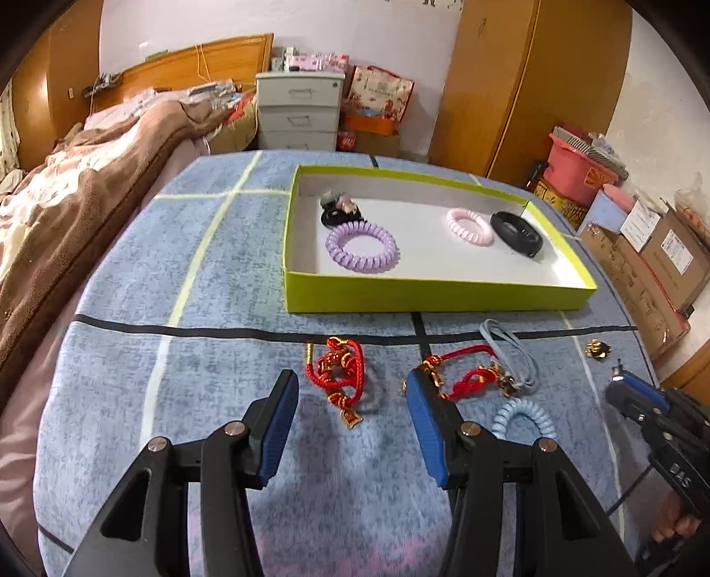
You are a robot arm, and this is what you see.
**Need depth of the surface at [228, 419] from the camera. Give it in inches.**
4.6 in.

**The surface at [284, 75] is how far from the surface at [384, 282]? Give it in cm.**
123.0 cm.

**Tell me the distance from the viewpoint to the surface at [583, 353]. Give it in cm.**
16.9 cm.

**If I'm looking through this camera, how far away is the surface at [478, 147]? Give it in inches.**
36.5 in.

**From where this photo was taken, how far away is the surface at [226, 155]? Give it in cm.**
30.7 cm.

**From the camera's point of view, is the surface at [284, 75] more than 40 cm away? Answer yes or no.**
Yes.

